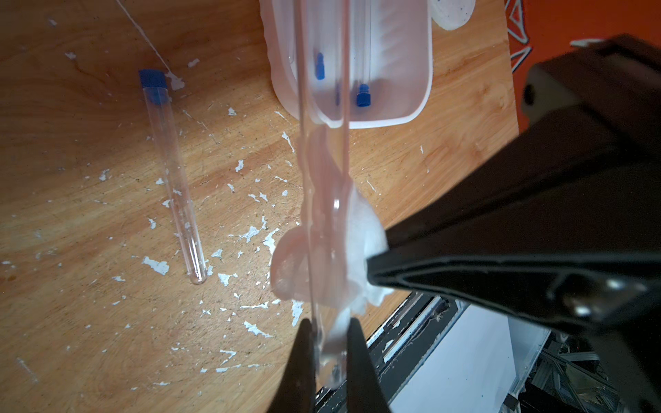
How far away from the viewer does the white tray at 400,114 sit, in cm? Approx. 23.4 cm
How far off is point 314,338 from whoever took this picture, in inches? Approx. 3.2 in
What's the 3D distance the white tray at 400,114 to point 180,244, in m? Approx. 0.232 m
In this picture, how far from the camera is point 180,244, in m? Approx. 0.197 m
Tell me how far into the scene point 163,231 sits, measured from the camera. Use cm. Approx. 19.0 cm
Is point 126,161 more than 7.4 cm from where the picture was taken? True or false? True
